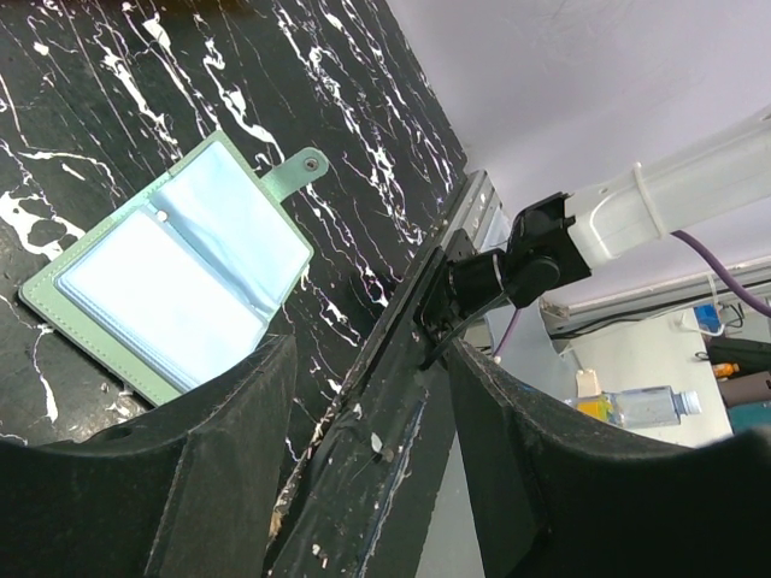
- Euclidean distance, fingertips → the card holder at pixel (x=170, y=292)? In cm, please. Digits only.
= 13.7
